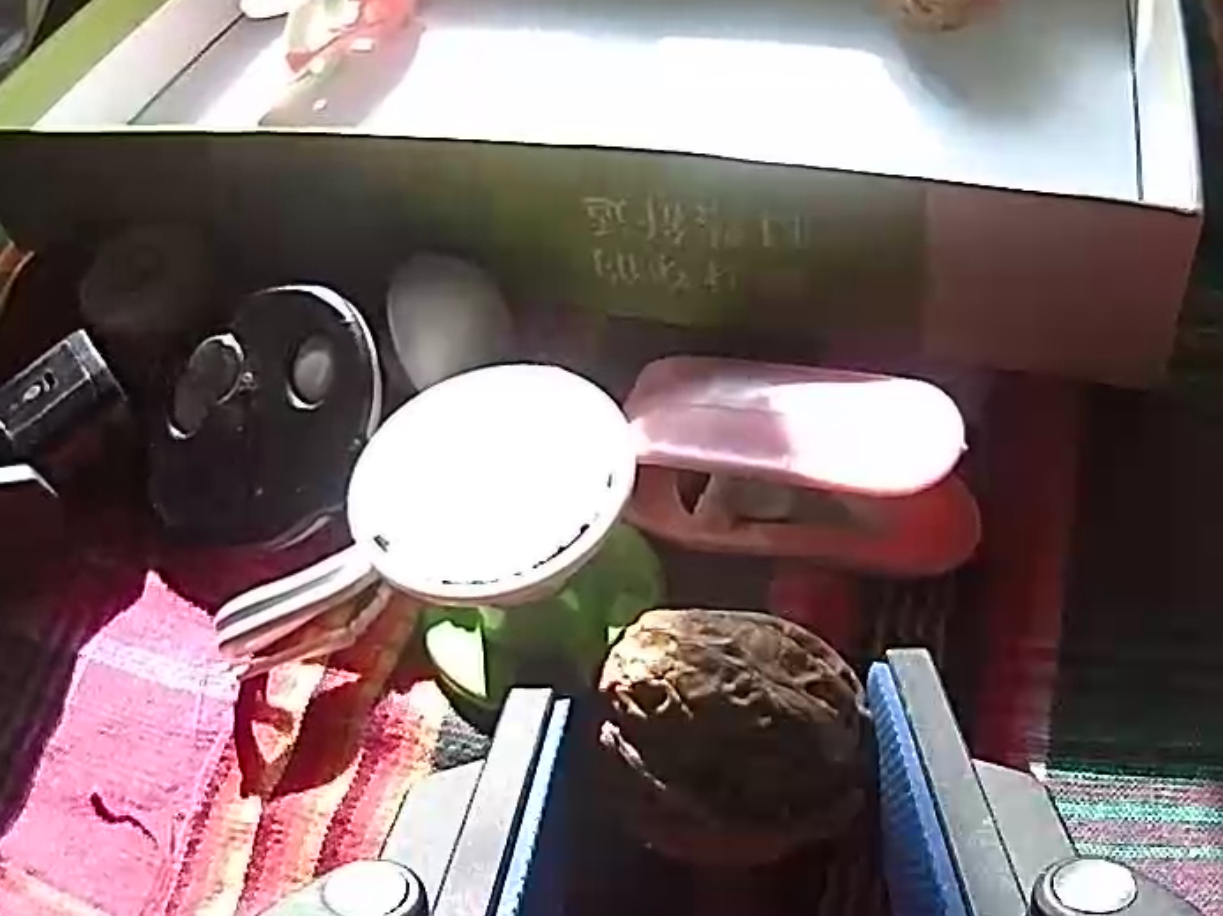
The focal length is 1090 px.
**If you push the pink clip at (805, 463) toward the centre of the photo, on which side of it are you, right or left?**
right

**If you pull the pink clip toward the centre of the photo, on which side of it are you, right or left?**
left

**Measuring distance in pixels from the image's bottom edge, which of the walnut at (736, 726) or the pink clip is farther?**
the pink clip

